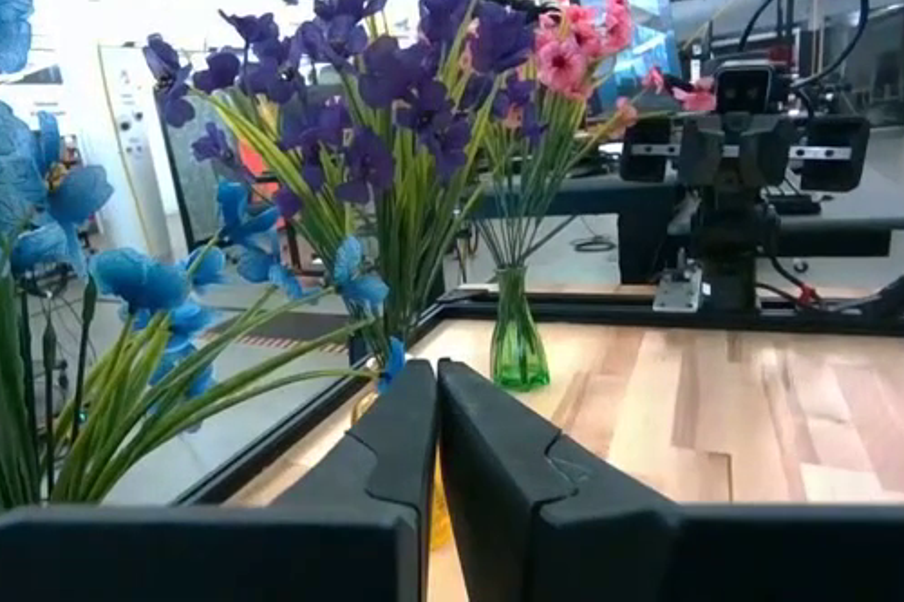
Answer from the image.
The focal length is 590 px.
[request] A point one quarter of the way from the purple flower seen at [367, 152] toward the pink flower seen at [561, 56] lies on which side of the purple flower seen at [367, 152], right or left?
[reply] Right
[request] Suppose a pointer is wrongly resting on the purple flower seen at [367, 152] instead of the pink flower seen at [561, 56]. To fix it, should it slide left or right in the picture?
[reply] Right
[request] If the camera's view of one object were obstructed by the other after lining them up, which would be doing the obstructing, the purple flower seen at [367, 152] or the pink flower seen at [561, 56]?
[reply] The purple flower
